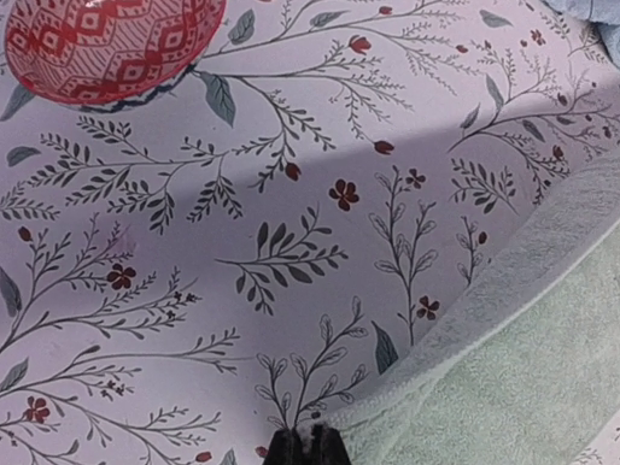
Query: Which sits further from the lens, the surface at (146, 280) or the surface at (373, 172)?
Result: surface at (373, 172)
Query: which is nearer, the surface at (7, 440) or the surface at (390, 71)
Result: surface at (7, 440)
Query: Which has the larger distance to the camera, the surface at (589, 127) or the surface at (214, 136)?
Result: surface at (589, 127)
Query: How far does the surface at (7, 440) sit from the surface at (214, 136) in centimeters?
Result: 21.1
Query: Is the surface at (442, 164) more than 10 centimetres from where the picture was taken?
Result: Yes.
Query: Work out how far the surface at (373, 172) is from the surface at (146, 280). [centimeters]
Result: 13.7
